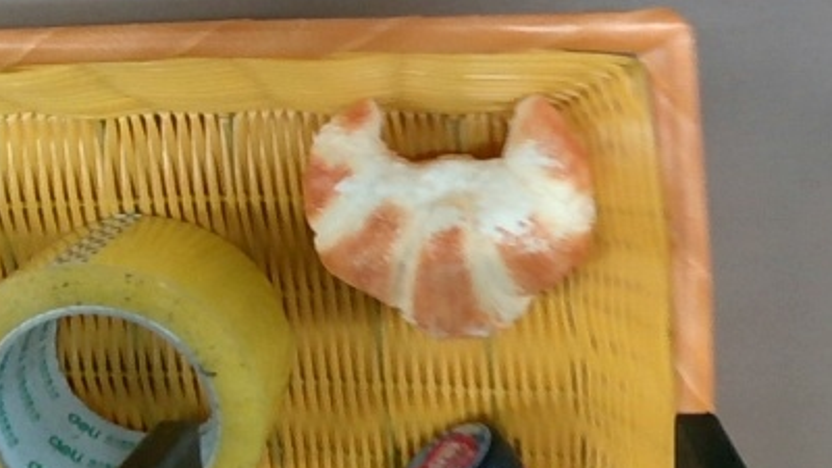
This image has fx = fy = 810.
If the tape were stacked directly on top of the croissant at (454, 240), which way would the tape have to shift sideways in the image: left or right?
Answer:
Right
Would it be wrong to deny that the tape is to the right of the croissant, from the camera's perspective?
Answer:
No
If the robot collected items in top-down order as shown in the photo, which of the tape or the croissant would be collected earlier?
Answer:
The croissant
